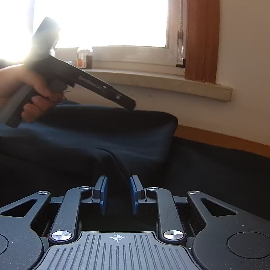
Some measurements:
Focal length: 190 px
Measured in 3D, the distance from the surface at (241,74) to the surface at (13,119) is 48.8 centimeters.
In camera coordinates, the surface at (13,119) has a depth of 26.9 centimeters.
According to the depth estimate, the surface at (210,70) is 40.4 centimeters from the camera.
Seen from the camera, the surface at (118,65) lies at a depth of 60.5 centimeters.
